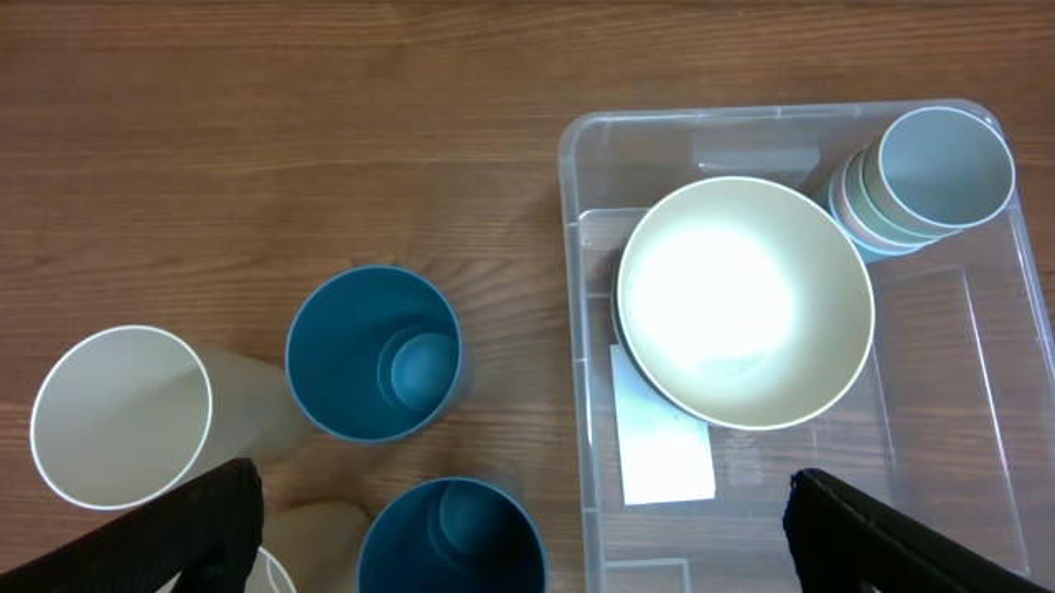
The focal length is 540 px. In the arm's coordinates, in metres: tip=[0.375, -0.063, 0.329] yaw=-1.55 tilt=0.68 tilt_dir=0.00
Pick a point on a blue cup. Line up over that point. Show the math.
Blue cup: pixel (375, 346)
Where the gripper would land: (520, 435)
Error right in the picture ~ -0.103 m
Error up in the picture ~ 0.061 m
Picture right, in the arm's axes = (cos(yaw), sin(yaw)) = (cos(-1.55), sin(-1.55)) = (0.021, -1.000)
Picture up, in the arm's axes = (-sin(yaw), cos(yaw)) = (1.000, 0.021)
Move = error right * picture right + error up * picture up = -0.103 * (0.021, -1.000) + 0.061 * (1.000, 0.021) = (0.059, 0.104) m
New position = tip + move = (0.375, -0.063) + (0.059, 0.104) = (0.434, 0.041) m
Distance to move = sqrt(0.059**2 + 0.104**2) = 0.120 m
Already lined up (within 0.02 m)? 0.120 >= 0.02, so no
